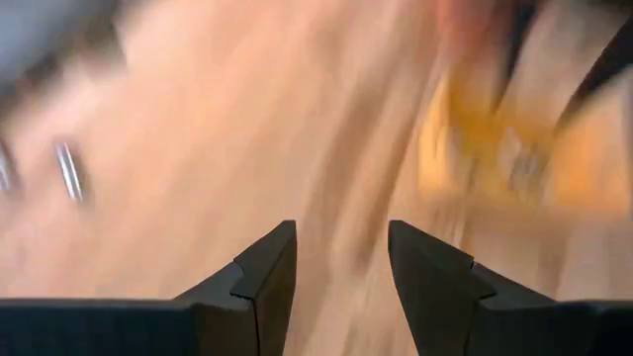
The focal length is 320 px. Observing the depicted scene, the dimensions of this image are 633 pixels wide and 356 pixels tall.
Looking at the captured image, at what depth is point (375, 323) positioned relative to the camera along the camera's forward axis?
302 millimetres

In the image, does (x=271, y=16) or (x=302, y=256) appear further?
(x=271, y=16)

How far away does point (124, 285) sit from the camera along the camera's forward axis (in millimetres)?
277

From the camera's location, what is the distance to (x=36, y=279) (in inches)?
10.51

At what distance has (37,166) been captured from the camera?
0.304m

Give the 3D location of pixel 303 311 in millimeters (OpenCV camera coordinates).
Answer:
(-14, 120, 295)

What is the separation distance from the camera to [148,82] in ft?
1.193

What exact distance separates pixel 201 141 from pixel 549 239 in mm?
416

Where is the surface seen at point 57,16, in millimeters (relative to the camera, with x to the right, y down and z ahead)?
(-298, -188, 363)

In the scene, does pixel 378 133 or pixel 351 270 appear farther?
pixel 378 133

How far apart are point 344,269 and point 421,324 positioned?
0.240 metres

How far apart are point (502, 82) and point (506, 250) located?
258 mm

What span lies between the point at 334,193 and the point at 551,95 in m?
0.385

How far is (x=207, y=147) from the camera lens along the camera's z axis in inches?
13.54

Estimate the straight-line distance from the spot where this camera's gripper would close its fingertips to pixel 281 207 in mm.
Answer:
228

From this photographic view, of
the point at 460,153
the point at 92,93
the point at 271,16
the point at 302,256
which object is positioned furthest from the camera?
the point at 271,16

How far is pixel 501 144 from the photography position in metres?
0.421

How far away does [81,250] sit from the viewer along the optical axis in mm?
282

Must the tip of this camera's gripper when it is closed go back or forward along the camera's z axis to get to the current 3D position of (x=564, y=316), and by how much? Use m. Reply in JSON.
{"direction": "back", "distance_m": 0.068}

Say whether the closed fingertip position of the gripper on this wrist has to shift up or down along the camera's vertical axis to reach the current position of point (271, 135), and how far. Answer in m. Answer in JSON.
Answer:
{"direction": "up", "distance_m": 0.070}

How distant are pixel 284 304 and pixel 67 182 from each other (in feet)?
1.042

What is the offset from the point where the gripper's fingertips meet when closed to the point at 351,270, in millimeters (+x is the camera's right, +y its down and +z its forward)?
(23, 70, 209)

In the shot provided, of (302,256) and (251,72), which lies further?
(251,72)

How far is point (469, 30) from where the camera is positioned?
470 mm

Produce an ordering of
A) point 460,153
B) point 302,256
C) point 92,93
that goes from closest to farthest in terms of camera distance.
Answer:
point 302,256 < point 92,93 < point 460,153

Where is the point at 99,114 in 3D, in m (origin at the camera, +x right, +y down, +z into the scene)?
(-0.233, -0.071, 0.337)

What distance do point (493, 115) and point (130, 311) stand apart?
46.1cm
